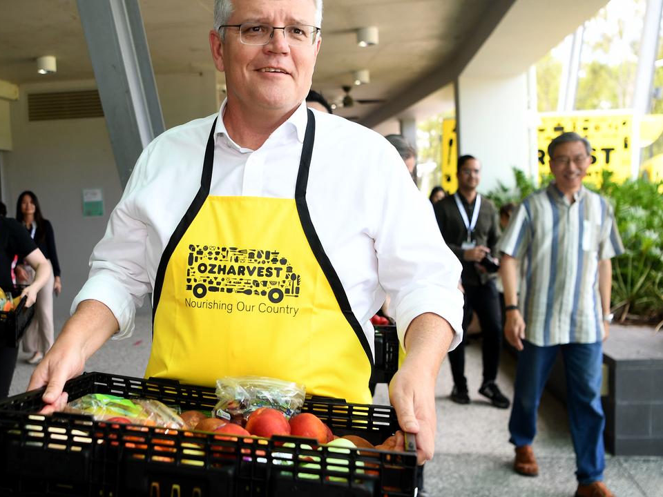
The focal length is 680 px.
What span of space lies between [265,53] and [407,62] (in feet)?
33.9

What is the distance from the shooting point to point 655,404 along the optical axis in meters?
4.48

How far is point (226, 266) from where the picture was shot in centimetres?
149

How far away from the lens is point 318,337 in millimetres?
1501

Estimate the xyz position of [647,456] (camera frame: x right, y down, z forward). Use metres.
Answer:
(2.06, 1.36, 4.50)

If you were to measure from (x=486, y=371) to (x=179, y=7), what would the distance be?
4837 mm

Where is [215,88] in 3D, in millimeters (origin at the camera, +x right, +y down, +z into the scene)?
(-1803, -2488, 10438)

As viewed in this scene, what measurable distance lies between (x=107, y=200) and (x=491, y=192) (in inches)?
240

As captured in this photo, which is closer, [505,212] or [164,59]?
[505,212]

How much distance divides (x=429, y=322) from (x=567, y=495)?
3.14 metres

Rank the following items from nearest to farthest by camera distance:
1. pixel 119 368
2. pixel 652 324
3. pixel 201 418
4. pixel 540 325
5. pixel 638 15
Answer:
pixel 201 418 < pixel 540 325 < pixel 652 324 < pixel 119 368 < pixel 638 15

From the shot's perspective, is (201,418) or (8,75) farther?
(8,75)

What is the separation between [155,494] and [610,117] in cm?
852

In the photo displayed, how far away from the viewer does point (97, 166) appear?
1066 cm

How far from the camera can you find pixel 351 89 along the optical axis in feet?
45.0

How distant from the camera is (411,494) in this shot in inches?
40.0

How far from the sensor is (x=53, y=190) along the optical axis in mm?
10794

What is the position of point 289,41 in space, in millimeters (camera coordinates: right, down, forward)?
(-95, -468, 1521)

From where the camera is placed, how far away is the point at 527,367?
4.26 meters

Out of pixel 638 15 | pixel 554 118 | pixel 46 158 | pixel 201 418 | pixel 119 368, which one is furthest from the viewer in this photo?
pixel 638 15

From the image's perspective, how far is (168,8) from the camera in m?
7.15

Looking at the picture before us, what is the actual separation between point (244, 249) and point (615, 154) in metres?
7.91

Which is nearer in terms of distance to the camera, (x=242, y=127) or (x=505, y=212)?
(x=242, y=127)
